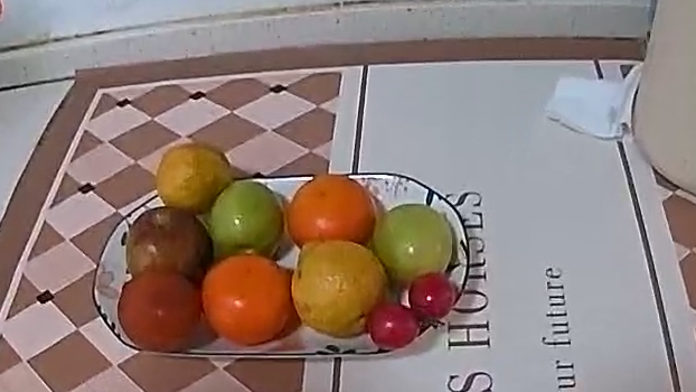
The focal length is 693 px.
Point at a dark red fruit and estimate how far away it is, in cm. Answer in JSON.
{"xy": [161, 309], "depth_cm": 40.8}
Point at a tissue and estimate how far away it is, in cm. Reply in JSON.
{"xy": [587, 107], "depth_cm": 59.2}
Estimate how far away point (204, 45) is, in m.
0.676
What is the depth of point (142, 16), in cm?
65.8
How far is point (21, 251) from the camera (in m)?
0.537
